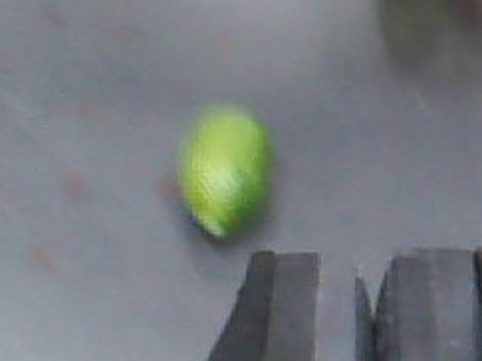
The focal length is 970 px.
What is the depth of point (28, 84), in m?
0.644
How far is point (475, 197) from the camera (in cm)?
61.6
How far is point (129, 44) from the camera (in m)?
0.680
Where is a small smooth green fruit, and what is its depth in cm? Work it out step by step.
Location: (227, 157)
Edges: (181, 171), (270, 171)
Size in pixels = 270 - 181 = 89 px
Real size ≈ 5.1 cm
Distance from the camera = focal length · real size / size in pixels = 970 · 5.1 / 89 = 55.6 cm
